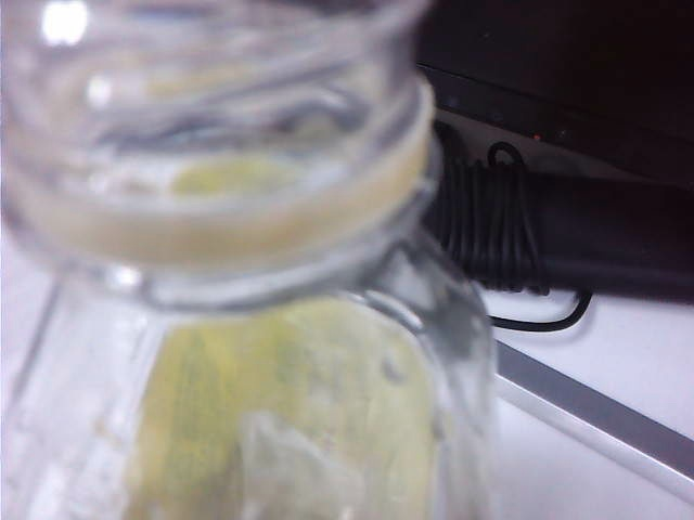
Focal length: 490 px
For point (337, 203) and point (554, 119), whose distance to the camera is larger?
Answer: Point (337, 203).
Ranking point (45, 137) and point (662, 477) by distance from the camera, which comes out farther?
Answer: Point (45, 137).
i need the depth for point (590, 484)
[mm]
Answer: Approx. 174 millimeters.
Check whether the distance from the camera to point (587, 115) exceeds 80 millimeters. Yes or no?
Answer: Yes.
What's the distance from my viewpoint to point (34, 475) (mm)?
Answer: Approx. 159 millimeters.
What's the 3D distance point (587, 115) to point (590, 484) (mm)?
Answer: Approx. 129 millimeters.
